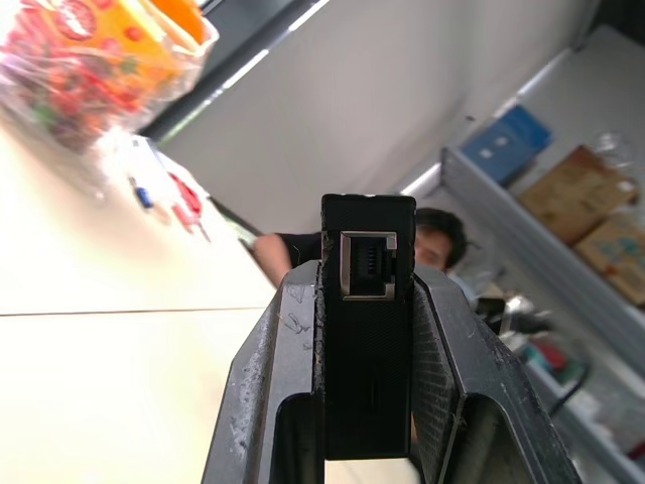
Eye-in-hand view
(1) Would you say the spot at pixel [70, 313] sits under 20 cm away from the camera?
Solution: nope
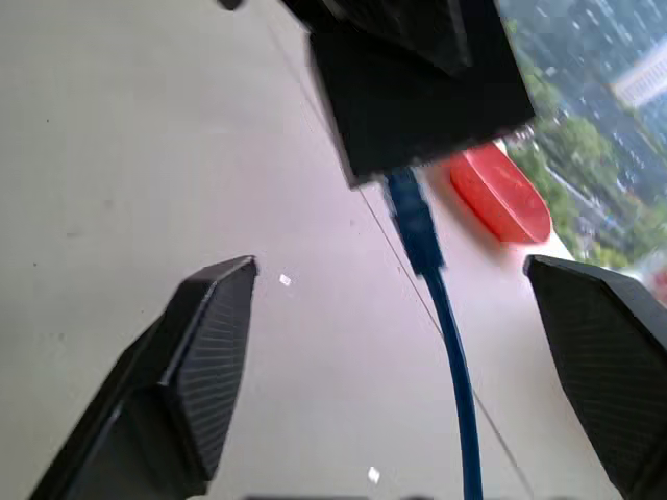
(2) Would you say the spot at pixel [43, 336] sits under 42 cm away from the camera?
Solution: yep
